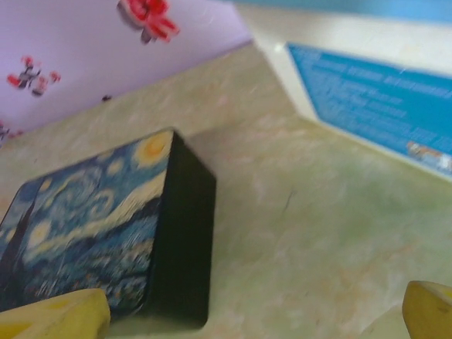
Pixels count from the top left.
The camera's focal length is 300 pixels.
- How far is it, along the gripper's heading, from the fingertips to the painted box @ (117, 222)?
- 15.3 cm along the approach axis.
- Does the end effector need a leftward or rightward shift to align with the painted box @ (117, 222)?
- From what I can see, left.
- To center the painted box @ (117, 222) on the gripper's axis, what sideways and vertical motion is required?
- Shift 11.6 cm to the left and 6.9 cm down.
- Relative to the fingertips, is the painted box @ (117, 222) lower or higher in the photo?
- In the photo, the painted box @ (117, 222) appears higher than the fingertips.
